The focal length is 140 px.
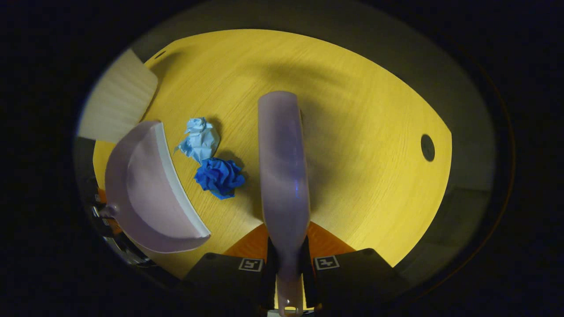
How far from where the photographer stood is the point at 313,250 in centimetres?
7.8

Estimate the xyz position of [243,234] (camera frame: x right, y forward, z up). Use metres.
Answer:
(-0.050, 0.149, -0.102)

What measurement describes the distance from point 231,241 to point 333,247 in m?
0.135

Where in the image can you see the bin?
[119, 98]

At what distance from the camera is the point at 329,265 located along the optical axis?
0.179 feet

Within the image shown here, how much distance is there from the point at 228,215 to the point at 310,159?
4.92 inches

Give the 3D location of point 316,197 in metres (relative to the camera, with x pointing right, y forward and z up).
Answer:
(0.037, 0.147, -0.044)

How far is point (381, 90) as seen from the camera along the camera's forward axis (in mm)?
151

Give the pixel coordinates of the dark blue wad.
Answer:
[219, 177]

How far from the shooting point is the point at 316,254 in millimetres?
73

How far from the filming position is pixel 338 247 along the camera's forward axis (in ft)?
0.255

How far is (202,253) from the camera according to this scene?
0.149 meters

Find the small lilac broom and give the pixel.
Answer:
(282, 163)

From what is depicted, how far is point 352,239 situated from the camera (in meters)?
0.142

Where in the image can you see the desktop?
(361, 132)

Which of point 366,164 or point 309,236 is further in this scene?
point 366,164

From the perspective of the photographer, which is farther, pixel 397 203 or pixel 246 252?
pixel 397 203

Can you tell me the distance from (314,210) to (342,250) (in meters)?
0.074

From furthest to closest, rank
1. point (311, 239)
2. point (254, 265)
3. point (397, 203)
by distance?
point (397, 203) → point (311, 239) → point (254, 265)

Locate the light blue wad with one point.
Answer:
(199, 139)

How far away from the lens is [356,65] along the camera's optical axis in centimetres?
15.3

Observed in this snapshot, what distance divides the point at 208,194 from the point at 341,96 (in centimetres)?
22.1
